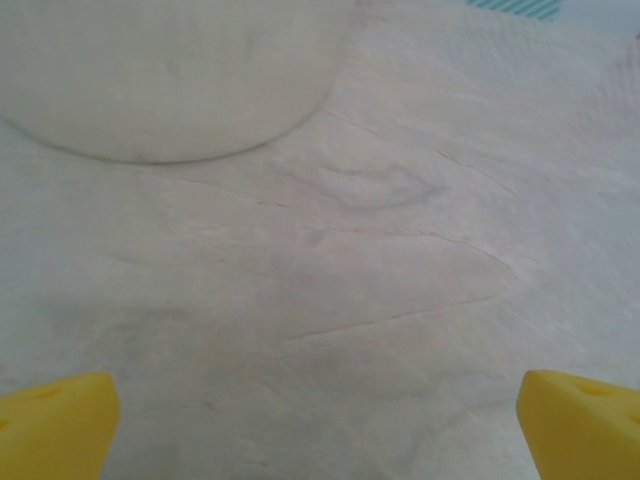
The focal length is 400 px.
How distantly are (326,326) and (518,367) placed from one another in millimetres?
85

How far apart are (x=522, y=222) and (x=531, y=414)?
0.156m

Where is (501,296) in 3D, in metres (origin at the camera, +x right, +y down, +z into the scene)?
(0.087, 0.027, 0.193)

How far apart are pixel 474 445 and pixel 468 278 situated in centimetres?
7.5

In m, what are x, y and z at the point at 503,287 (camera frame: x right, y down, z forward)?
(0.090, 0.023, 0.196)

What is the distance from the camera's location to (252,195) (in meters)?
0.203

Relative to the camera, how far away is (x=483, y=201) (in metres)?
0.227

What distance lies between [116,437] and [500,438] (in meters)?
0.142

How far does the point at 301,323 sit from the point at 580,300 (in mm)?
140

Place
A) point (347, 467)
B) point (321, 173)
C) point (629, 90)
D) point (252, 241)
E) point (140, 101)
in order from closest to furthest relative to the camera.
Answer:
point (347, 467) → point (140, 101) → point (252, 241) → point (321, 173) → point (629, 90)

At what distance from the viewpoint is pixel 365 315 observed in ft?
0.577

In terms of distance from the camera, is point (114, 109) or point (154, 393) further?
point (114, 109)

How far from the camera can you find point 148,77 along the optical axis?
155mm

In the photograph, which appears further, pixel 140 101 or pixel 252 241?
pixel 252 241

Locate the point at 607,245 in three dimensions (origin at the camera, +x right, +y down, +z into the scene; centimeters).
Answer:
(16.0, 0.3, 22.3)

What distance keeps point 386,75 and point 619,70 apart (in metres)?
0.217

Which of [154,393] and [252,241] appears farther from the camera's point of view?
[252,241]

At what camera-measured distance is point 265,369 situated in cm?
15.6

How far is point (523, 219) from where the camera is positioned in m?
0.224

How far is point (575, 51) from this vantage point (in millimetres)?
349

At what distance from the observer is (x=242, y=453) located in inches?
5.44

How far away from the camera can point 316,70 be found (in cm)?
21.3

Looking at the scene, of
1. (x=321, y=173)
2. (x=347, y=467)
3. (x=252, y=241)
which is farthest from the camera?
(x=321, y=173)
